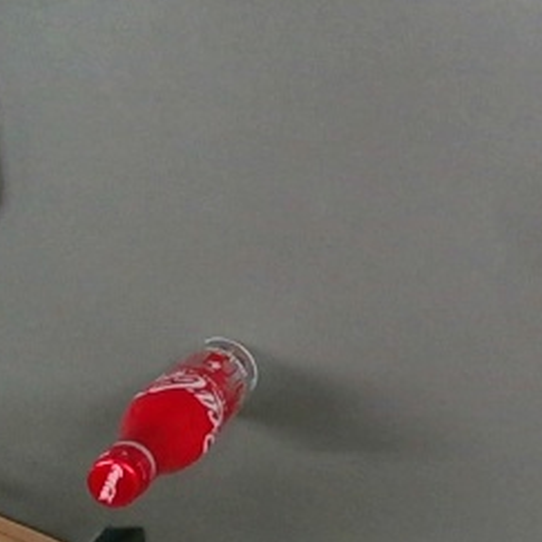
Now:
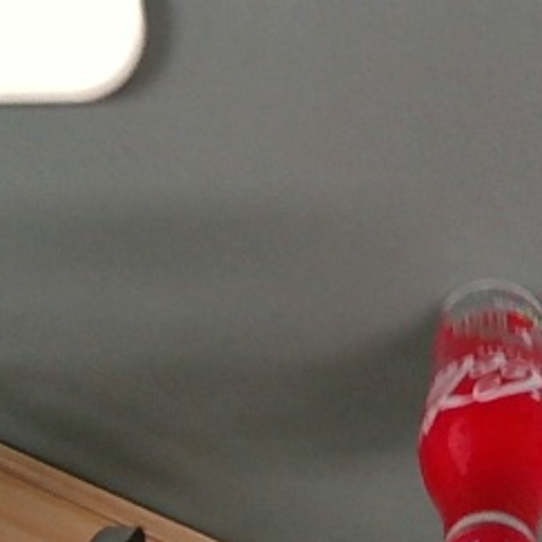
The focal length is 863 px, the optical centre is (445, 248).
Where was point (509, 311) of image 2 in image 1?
[214, 351]
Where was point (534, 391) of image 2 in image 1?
[190, 388]
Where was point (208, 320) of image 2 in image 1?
[32, 375]
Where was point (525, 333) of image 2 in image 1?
[216, 363]
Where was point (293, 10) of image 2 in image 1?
[73, 173]
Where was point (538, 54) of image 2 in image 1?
[225, 190]
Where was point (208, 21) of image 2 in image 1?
[21, 182]
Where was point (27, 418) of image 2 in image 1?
out of view
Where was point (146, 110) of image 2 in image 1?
out of view
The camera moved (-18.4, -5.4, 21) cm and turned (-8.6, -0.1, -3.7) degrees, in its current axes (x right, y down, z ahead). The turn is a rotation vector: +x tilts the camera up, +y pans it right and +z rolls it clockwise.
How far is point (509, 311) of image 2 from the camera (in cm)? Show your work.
Match in image 1: (214, 351)
Lens distortion: small
With the camera's turn undone = (214, 351) rotated by (8.6, 0.1, 3.7) degrees = (215, 206)
Disparity in x = 215 - 509 = -294 px
Pixels from centre = 215 - 445 = -230 px
Depth = (focal length × move right - pixels from centre × move ahead) / disparity = (863 × (-18.4) - (-230) × 21) / (-294) = (-15879.2 - (-4830)) / (-294) = -11049.2 / (-294) = 37.6 cm
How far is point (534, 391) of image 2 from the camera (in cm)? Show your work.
Match in image 1: (190, 388)
Lens distortion: small
With the camera's turn undone = (190, 388) rotated by (8.6, 0.1, 3.7) degrees = (190, 241)
Disparity in x = 190 - 534 = -344 px
Pixels from centre = 190 - 445 = -255 px
Depth = (focal length × move right - pixels from centre × move ahead) / disparity = (863 × (-18.4) - (-255) × 21) / (-344) = (-15879.2 - (-5355)) / (-344) = -10524.2 / (-344) = 30.6 cm
